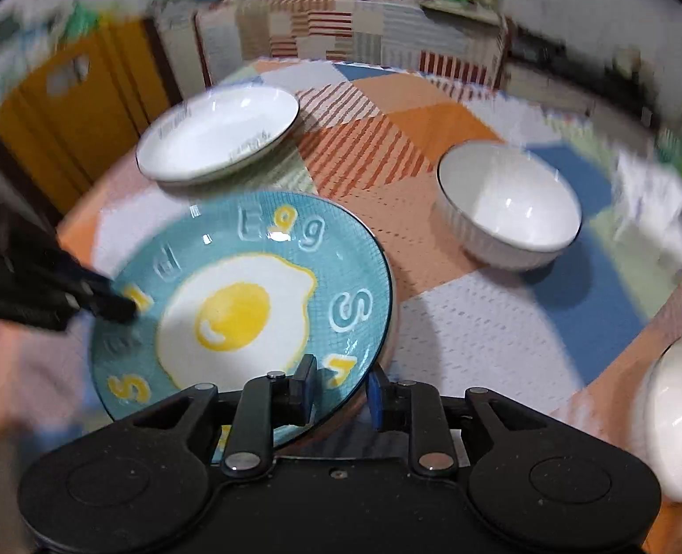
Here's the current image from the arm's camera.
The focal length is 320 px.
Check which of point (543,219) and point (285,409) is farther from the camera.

point (543,219)

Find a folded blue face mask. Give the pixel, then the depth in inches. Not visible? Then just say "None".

None

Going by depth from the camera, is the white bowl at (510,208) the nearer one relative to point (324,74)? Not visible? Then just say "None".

yes

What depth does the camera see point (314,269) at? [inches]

8.4

